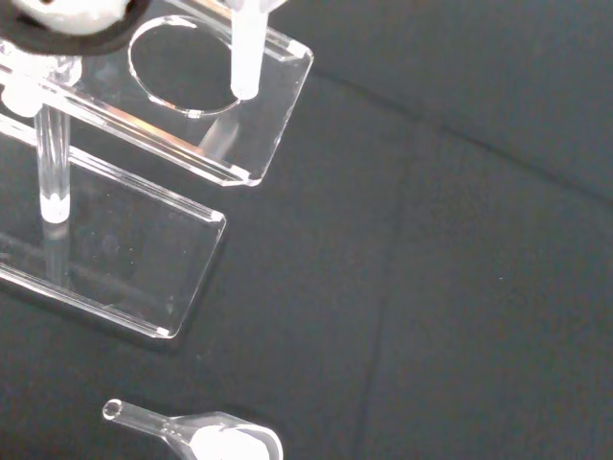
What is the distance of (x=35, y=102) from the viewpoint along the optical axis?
0.772 feet

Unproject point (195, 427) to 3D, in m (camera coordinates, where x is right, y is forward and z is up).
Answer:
(-0.068, 0.351, -0.118)

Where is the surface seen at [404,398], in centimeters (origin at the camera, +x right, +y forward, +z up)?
(6.7, 41.2, -11.7)

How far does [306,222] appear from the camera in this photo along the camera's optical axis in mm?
443

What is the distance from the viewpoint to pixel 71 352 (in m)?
0.347

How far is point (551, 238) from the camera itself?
531 millimetres

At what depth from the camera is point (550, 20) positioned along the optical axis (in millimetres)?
679

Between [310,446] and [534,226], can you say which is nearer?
[310,446]

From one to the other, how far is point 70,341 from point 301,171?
20.9 cm

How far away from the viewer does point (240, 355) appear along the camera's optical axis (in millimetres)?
383

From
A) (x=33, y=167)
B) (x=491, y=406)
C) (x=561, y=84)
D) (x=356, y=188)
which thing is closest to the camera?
(x=33, y=167)

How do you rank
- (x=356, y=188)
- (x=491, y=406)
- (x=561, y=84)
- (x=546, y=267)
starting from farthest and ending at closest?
(x=561, y=84), (x=546, y=267), (x=356, y=188), (x=491, y=406)

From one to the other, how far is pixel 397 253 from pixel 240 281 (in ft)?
0.434

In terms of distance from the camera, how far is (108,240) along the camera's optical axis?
1.256ft

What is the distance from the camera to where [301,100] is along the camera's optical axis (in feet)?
1.622

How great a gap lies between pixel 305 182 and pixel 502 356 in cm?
20.5

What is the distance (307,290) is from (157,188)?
128 mm

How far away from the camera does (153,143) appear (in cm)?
21.8

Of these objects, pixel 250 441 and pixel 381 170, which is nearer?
pixel 250 441

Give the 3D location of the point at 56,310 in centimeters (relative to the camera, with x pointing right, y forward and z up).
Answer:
(-15.2, 35.4, -4.8)

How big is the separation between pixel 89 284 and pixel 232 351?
0.099 metres

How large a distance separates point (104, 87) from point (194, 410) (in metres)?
0.215

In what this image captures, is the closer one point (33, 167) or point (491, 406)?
point (33, 167)
